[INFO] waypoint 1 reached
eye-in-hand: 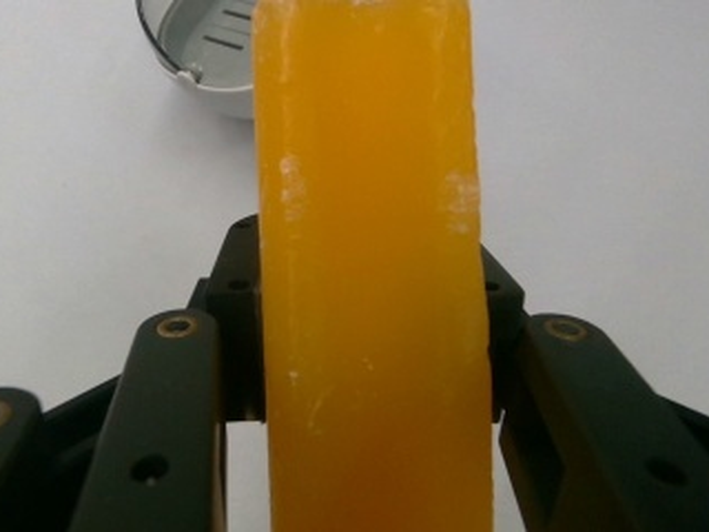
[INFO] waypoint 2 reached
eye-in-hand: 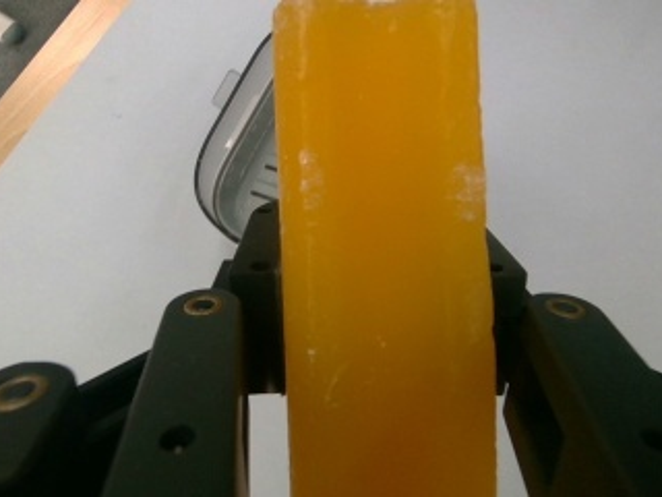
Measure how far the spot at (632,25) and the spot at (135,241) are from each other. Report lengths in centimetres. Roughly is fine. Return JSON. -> {"result_cm": 32}
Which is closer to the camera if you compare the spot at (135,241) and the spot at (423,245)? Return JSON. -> {"result": "spot at (423,245)"}
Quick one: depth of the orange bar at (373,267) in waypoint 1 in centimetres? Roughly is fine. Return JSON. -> {"result_cm": 7}
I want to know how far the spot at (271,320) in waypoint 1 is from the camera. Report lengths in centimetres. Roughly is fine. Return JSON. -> {"result_cm": 8}
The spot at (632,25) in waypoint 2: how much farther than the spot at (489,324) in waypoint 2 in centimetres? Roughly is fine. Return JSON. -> {"result_cm": 19}
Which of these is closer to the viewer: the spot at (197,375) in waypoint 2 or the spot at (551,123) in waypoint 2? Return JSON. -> {"result": "spot at (197,375) in waypoint 2"}
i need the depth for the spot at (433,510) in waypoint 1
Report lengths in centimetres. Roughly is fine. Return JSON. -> {"result_cm": 8}
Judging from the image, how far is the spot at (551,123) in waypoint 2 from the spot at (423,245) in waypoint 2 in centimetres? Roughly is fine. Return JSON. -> {"result_cm": 22}
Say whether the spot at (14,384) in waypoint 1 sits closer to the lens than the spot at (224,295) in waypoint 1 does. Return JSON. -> {"result": false}
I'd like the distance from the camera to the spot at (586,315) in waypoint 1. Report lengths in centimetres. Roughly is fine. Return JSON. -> {"result_cm": 22}
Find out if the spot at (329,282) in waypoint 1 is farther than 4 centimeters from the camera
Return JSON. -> {"result": true}
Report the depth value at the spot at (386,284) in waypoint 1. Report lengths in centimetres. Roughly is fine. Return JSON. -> {"result_cm": 7}
